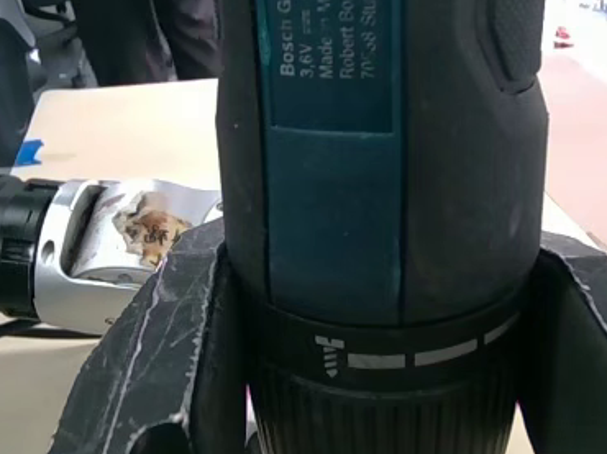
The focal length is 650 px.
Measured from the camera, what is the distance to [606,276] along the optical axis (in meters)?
0.072

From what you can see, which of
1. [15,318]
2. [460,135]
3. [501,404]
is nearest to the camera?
[460,135]

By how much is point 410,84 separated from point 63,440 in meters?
0.046

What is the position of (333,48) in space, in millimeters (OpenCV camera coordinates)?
(3, -17, 60)

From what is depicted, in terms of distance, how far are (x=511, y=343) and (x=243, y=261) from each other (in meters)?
0.034

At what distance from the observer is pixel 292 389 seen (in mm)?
79

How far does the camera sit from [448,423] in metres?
0.078

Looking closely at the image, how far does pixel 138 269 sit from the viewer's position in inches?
9.56

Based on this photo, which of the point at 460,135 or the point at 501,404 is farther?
the point at 501,404

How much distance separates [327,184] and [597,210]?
423 millimetres

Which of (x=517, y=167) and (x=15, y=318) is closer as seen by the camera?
(x=517, y=167)

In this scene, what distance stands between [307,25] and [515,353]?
0.161 ft

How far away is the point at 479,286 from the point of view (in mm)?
70

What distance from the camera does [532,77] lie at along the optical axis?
0.209ft

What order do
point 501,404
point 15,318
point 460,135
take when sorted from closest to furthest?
point 460,135 < point 501,404 < point 15,318

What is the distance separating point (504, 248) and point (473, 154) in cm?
1.3

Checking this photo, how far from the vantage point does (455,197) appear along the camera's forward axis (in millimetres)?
64

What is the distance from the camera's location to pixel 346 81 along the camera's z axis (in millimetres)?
61

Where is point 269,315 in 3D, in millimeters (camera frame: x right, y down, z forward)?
(-4, 10, 75)

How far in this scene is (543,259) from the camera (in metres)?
0.079

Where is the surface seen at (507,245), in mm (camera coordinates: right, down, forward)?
(22, 2, 70)

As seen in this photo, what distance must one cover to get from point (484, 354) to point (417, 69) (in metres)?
0.035

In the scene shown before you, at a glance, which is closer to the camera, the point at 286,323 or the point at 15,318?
the point at 286,323
